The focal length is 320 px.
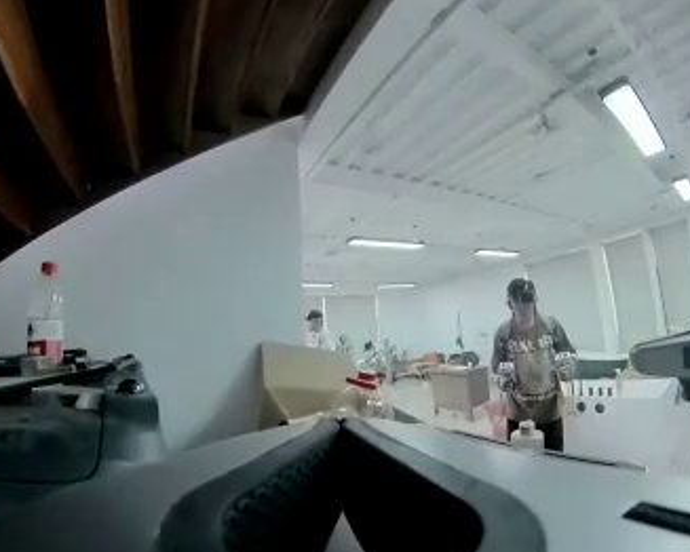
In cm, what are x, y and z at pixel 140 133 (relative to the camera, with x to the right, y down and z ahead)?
(-89.1, -61.6, 116.2)

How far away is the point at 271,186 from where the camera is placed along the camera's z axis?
1726 mm

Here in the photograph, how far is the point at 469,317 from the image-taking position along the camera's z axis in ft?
20.852

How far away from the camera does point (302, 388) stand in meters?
1.483

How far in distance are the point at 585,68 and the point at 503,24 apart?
2.493ft

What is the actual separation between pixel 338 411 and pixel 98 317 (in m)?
1.105

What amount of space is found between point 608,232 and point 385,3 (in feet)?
20.250

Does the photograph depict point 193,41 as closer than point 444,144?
Yes

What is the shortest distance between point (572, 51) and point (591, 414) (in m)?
3.151

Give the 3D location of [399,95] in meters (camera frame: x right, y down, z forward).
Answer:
(0.358, -1.161, 1.856)

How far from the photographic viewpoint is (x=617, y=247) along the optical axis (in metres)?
4.839

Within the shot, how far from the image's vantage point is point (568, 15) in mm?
1161

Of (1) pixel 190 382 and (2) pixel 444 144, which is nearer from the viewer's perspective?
(1) pixel 190 382

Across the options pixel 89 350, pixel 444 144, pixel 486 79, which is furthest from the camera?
pixel 444 144

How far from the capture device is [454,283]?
6651mm

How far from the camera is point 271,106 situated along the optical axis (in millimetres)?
1583

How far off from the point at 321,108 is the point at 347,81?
0.794ft

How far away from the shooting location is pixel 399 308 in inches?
284.47

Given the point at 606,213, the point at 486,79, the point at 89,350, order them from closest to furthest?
the point at 89,350 < the point at 486,79 < the point at 606,213

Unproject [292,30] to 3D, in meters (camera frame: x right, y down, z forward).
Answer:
(-0.217, -1.022, 1.102)

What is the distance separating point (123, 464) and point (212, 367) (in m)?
1.258

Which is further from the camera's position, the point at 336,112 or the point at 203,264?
the point at 336,112

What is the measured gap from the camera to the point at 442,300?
675.9 cm
